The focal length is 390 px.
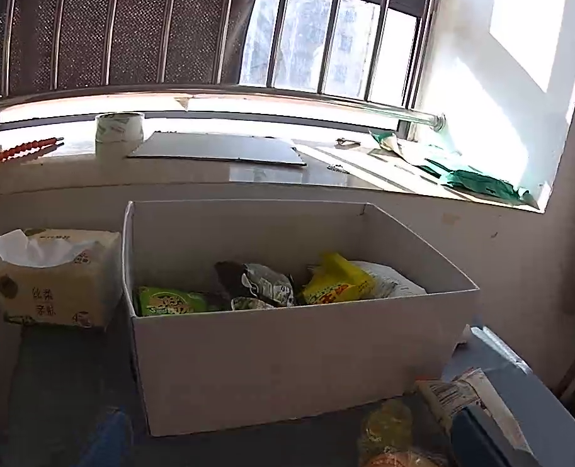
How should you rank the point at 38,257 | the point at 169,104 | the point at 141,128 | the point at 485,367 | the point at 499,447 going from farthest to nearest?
the point at 169,104 → the point at 141,128 → the point at 485,367 → the point at 38,257 → the point at 499,447

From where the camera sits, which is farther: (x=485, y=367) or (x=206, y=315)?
(x=485, y=367)

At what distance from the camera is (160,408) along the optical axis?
0.818ft

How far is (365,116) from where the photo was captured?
109.9 cm

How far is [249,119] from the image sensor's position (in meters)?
0.986

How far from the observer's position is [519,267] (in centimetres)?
73.2

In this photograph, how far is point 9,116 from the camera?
80.2 cm

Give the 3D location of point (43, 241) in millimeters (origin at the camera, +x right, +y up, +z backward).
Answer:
(-266, 2, -363)

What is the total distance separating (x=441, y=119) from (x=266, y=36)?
529 millimetres

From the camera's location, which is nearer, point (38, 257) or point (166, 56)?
point (38, 257)

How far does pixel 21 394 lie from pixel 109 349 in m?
0.104

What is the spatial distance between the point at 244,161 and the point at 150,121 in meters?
0.403

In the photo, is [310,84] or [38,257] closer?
[38,257]

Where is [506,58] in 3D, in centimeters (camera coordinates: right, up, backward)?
(51.4, 44.5, -75.9)

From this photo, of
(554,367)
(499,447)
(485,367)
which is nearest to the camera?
(499,447)

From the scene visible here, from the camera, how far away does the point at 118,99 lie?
807 mm

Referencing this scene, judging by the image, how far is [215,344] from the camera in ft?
0.786

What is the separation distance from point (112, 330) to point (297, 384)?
0.212 m

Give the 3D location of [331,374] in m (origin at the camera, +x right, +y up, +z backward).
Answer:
(0.035, -0.110, -0.289)

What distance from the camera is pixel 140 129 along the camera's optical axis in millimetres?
686

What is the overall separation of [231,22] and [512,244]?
2.546 ft

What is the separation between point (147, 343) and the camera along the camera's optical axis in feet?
0.731

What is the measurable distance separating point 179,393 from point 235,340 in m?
0.060
